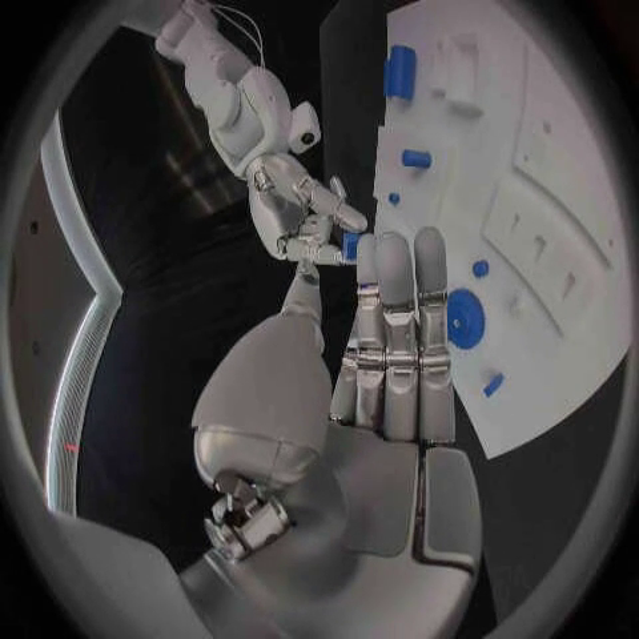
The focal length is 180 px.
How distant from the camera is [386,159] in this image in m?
0.233

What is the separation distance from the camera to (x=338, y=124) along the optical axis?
36.8 cm

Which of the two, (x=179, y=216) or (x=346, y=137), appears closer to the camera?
(x=346, y=137)

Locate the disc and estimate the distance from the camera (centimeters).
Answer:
(467,321), 17.1 centimeters

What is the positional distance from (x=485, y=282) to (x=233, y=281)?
125.5cm

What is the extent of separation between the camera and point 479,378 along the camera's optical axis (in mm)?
176

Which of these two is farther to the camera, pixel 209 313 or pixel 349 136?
pixel 209 313

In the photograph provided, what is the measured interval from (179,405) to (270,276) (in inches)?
31.29

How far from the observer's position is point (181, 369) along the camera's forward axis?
753mm

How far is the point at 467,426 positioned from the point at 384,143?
1.210 feet

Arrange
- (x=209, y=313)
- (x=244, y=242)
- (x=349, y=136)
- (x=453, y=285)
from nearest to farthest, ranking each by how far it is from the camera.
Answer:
(x=453, y=285), (x=349, y=136), (x=209, y=313), (x=244, y=242)

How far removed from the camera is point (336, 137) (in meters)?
0.407

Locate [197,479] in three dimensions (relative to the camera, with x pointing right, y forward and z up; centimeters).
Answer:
(-46.6, 47.9, -47.9)

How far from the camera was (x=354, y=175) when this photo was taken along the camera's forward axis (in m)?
0.383

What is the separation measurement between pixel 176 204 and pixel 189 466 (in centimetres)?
152.3

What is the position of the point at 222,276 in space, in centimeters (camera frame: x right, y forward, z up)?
(-70.7, 116.7, 24.4)

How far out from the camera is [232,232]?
1445mm

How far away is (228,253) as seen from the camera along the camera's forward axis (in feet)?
4.379
